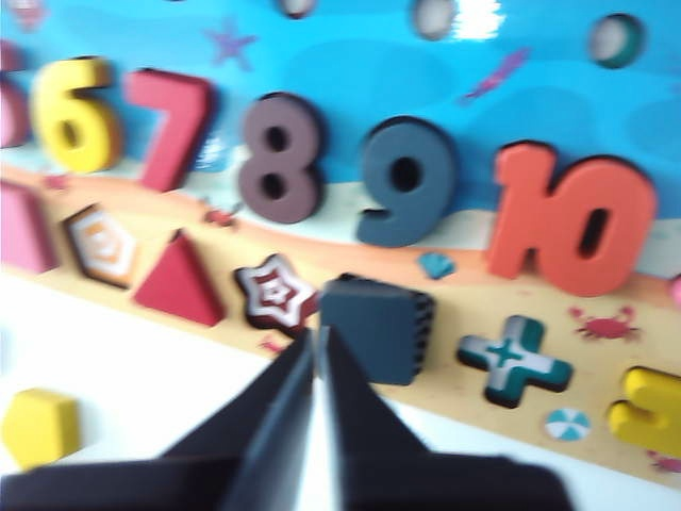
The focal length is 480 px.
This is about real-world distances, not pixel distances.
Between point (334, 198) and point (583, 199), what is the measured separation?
7.2 centimetres

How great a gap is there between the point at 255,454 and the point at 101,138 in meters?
0.128

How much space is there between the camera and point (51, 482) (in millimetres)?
60

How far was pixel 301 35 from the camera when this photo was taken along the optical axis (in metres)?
0.140

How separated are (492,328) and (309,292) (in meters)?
0.064

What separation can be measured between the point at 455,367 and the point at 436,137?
7.9cm

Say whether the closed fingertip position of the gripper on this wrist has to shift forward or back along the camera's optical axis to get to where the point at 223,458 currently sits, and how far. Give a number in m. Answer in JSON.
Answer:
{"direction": "back", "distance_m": 0.066}

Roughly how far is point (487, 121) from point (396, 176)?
2.9cm

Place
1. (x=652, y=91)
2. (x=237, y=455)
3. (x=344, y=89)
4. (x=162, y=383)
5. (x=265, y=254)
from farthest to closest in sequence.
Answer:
(x=162, y=383)
(x=265, y=254)
(x=344, y=89)
(x=652, y=91)
(x=237, y=455)

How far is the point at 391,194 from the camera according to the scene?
14.2 centimetres

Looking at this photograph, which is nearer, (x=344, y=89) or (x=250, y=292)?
(x=344, y=89)

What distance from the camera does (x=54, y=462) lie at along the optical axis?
20.6cm

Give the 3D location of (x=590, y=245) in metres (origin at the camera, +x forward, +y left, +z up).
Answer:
(0.134, -0.067, 0.003)

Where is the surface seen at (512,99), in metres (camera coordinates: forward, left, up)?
(0.130, -0.044, 0.042)

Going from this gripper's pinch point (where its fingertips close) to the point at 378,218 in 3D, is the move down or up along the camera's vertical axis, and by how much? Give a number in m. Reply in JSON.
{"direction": "up", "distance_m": 0.035}

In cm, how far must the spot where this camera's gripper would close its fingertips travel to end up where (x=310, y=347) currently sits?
1.5

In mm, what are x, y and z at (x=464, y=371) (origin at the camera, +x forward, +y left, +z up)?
(165, -40, -39)

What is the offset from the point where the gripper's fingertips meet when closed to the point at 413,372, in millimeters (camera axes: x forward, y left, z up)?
(21, -30, -14)

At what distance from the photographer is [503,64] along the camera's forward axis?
12.7 centimetres

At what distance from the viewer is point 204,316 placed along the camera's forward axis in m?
0.180

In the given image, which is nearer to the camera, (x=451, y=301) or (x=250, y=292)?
(x=451, y=301)

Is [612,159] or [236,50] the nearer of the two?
[612,159]

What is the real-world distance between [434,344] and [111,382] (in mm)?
140

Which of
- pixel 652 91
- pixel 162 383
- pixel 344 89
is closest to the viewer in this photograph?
pixel 652 91

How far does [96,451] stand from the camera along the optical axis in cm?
21.5

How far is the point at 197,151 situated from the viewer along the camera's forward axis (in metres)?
0.162

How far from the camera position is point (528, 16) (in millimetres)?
122
